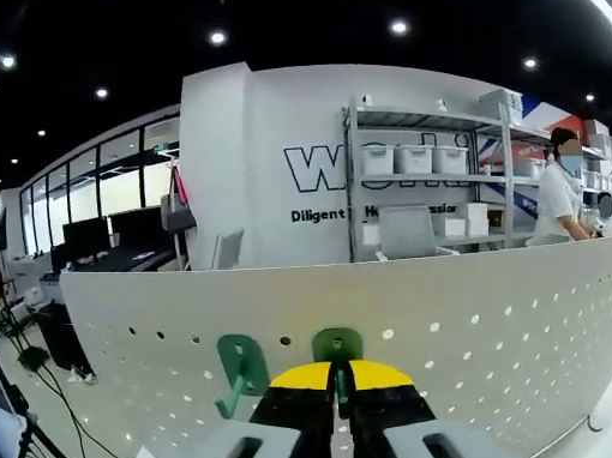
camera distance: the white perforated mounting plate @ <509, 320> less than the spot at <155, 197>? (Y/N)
Y
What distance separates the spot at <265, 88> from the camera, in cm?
238.8
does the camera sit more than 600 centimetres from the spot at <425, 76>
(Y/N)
N
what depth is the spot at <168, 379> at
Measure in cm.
12.8
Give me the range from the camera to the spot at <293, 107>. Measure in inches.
94.6
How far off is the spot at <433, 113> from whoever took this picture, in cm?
178.5
